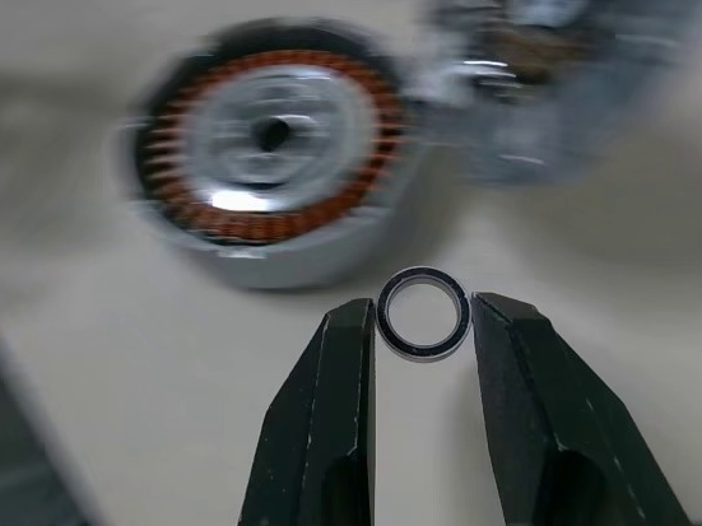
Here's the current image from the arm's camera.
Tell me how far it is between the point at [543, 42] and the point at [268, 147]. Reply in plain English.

approx 8.3 cm

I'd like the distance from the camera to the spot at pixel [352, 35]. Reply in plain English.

Roughly 16.9 cm from the viewpoint.

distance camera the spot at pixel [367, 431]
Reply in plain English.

6.4 cm, roughly.

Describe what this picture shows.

A dark two-jawed gripper holds a thin ring above a pale surface, with a blurry round part with copper-coloured windings and another blurry grey object behind it.

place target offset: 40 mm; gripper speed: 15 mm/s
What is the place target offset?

The place target offset is 40 mm.

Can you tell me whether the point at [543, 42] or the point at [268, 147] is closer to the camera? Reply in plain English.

the point at [543, 42]

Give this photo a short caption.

Gripper holding a ring near motor parts

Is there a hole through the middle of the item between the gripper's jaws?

Yes, the item has an open centre.

